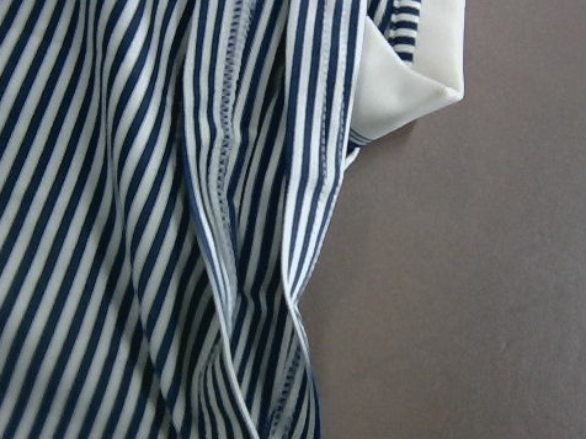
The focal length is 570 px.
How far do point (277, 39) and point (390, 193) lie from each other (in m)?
0.07

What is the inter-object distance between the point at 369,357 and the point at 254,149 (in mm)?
84

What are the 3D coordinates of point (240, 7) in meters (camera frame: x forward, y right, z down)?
(0.199, -0.019, -0.075)

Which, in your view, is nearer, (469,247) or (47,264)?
(47,264)

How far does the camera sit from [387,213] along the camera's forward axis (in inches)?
8.48

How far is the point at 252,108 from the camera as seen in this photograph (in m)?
0.20

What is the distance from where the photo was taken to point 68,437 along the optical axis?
170mm

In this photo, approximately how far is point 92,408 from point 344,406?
82 millimetres

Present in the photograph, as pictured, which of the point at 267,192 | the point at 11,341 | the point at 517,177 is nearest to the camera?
the point at 11,341

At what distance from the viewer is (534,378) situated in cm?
22.6

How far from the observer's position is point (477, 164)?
0.23 meters

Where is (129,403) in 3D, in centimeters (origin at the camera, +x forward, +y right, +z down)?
(17.4, -4.9, 5.6)

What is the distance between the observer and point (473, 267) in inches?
8.82

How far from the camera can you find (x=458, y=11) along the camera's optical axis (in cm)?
22.5

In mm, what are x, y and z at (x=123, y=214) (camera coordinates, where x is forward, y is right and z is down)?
(176, -52, -2)

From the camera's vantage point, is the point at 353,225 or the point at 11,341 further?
the point at 353,225

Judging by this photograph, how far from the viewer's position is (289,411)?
7.31 inches

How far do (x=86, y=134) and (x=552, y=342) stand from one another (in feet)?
0.63

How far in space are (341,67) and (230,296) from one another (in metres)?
0.09

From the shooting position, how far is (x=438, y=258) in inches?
8.64

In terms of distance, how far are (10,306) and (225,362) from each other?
2.53 inches

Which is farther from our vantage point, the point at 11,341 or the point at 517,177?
the point at 517,177

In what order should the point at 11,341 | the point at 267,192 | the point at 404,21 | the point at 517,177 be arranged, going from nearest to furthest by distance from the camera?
1. the point at 11,341
2. the point at 267,192
3. the point at 404,21
4. the point at 517,177
